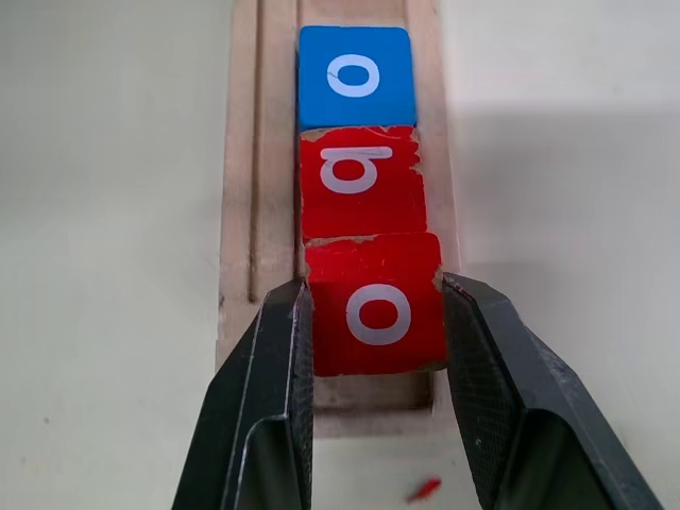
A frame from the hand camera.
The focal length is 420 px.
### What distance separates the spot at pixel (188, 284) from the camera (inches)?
Roughly 4.2 in from the viewpoint.

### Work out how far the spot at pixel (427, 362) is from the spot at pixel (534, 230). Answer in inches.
Roughly 1.9 in in a straight line.

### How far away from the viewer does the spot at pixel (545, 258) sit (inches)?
The depth is 4.3 in.

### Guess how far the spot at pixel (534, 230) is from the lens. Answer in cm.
Around 11.1 cm.

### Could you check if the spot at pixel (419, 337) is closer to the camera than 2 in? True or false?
False

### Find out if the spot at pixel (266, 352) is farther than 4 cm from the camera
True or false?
True

